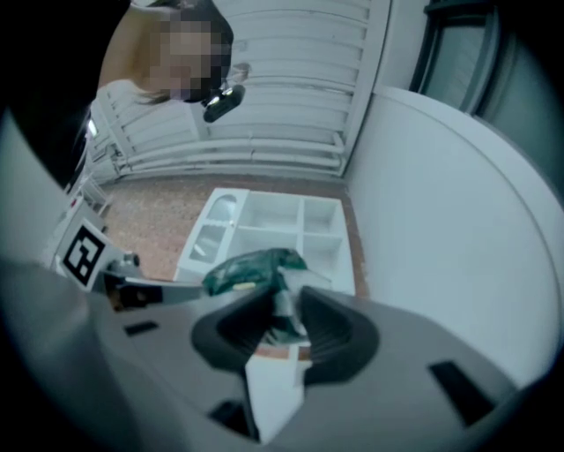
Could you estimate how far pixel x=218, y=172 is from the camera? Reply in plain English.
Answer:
The distance from the camera to pixel x=218, y=172 is 1.596 m.
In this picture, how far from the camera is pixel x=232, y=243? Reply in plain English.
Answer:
The camera depth at pixel x=232, y=243 is 0.738 m.
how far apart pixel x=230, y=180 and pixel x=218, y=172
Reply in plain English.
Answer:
A straight line from pixel x=230, y=180 to pixel x=218, y=172 would be 0.269 m long.
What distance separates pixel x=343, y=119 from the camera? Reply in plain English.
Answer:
The distance from the camera to pixel x=343, y=119 comes out to 1.211 m.
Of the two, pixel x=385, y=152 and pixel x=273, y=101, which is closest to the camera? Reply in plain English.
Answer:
Comparing how far pixel x=385, y=152 and pixel x=273, y=101 are from the camera, the nearer is pixel x=385, y=152.
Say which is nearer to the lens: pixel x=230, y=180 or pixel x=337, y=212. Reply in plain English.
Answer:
Out of pixel x=230, y=180 and pixel x=337, y=212, closest to the camera is pixel x=337, y=212.
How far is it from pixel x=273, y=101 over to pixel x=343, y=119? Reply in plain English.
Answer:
The real-world distance between pixel x=273, y=101 and pixel x=343, y=119 is approximately 0.803 m.
